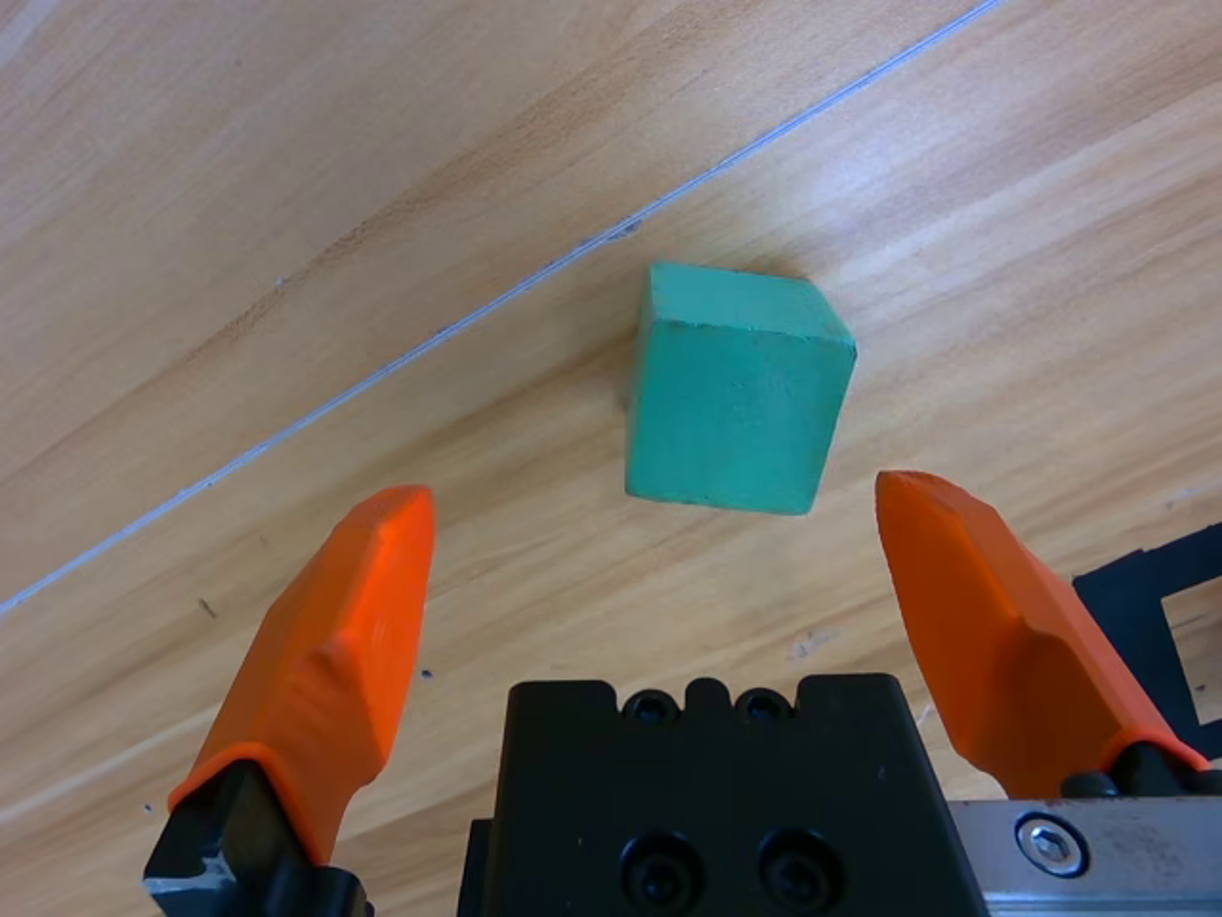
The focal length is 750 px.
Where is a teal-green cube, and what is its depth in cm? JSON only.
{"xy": [745, 354], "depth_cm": 14.4}
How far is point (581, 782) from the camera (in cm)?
6.8
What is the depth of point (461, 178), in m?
0.167
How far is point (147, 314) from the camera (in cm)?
18.5
